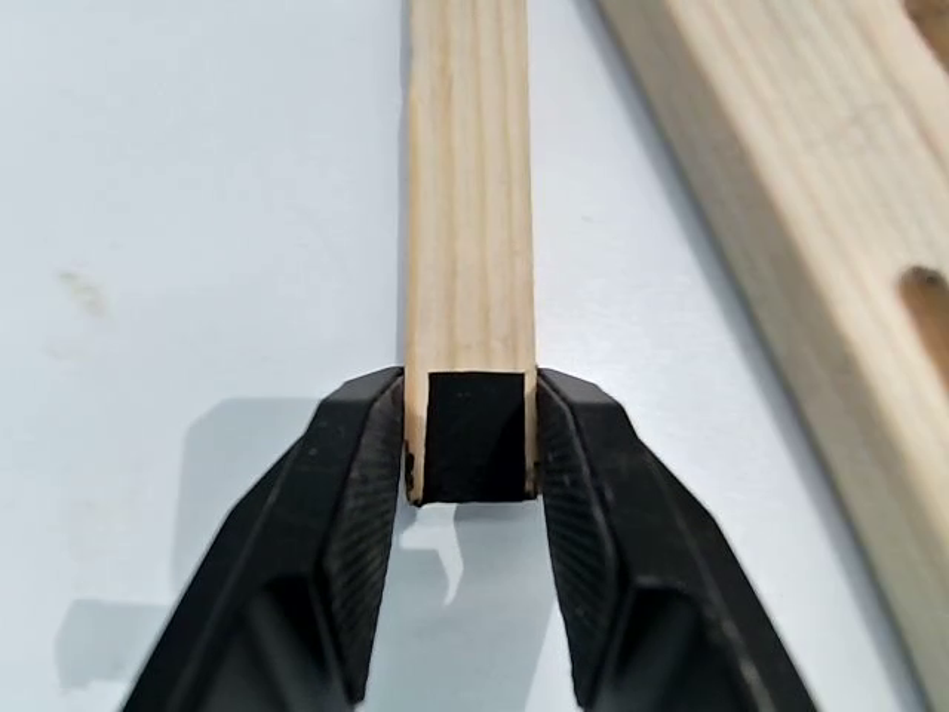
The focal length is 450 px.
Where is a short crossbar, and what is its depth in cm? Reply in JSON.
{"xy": [470, 193], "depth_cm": 10.3}
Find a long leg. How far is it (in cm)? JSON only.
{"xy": [801, 266], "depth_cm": 10.0}
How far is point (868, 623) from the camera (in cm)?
10.4
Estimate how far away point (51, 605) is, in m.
0.10
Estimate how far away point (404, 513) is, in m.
0.10
